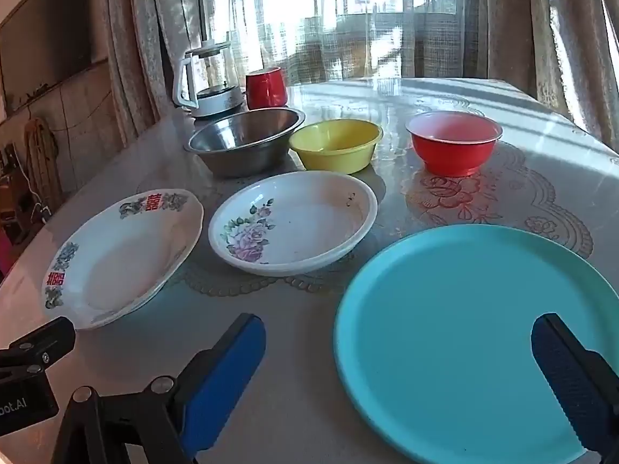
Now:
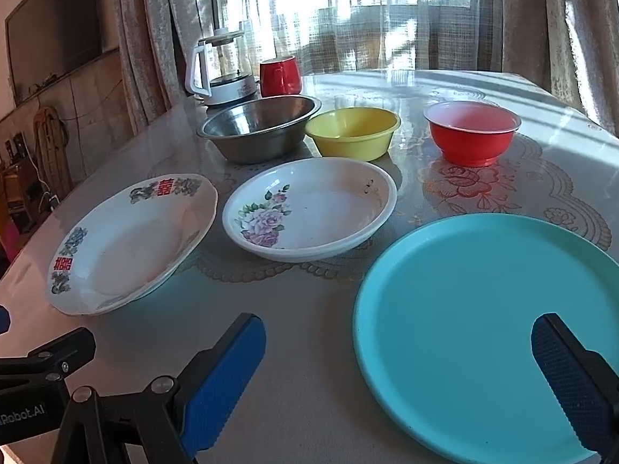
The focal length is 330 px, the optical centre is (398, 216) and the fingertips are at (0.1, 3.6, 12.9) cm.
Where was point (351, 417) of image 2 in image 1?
[333, 426]
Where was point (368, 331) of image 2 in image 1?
[349, 343]
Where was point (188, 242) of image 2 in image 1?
[176, 257]
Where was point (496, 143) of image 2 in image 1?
[478, 153]
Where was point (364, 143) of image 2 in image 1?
[346, 156]
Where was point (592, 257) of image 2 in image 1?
[573, 266]
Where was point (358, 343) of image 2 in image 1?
[339, 355]
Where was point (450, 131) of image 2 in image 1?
[431, 142]
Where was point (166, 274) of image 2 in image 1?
[156, 289]
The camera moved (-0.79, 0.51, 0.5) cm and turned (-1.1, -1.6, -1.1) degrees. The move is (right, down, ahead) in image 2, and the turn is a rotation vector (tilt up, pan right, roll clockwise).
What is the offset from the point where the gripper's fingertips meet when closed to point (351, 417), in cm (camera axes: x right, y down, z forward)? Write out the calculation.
Same point in image 1: (333, 426)
Lens distortion: too large to triangulate
Depth by eye: about 15.1 cm
Right of the camera: about -2.5 cm
Down from the camera: about 10.6 cm
From the fingertips = (right, down, depth) - fingertips = (-2.5, 10.6, 15.1) - (0.1, 3.6, 12.9) = (-2.6, 7.0, 2.2) cm
Would the fingertips close on that exact spot? no
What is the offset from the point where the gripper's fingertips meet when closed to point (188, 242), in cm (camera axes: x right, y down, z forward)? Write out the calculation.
Same point in image 1: (176, 257)
Lens distortion: too large to triangulate
Depth by eye: about 23.2 cm
Right of the camera: about -17.3 cm
Down from the camera: about 2.1 cm
From the fingertips = (right, down, depth) - fingertips = (-17.3, 2.1, 23.2) - (0.1, 3.6, 12.9) = (-17.4, -1.5, 10.3) cm
Would the fingertips close on that exact spot? no
